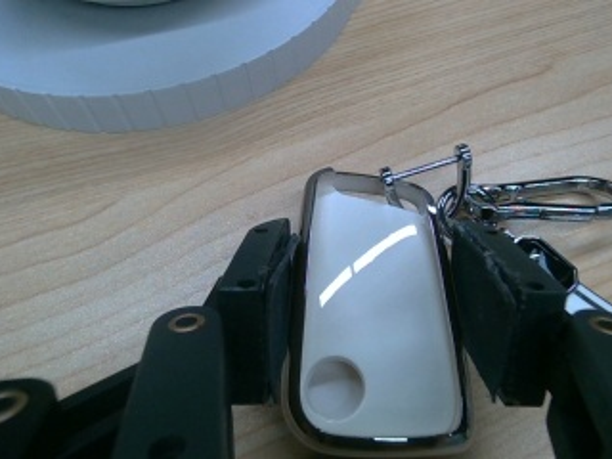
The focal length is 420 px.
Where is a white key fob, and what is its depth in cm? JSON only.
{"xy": [373, 398], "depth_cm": 7.5}
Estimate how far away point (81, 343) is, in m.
0.105
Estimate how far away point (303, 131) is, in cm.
13.7
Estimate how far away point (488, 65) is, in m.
0.153
